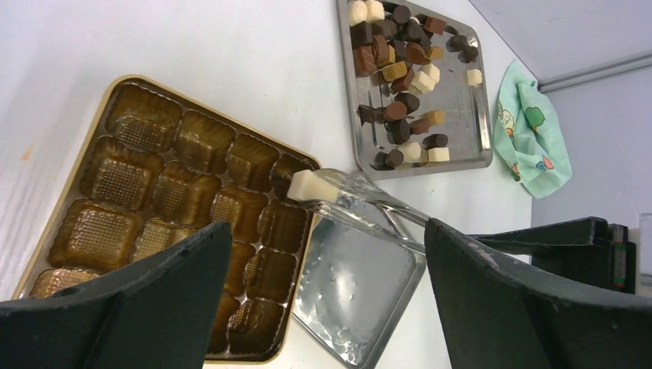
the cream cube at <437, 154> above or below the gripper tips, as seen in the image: above
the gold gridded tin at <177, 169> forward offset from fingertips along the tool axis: 10.5 centimeters
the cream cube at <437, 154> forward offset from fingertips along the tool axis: 27.2 centimeters
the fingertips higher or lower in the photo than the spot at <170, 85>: lower
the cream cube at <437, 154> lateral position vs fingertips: 16.4 centimeters to the right
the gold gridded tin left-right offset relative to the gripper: 12.4 centimeters to the left
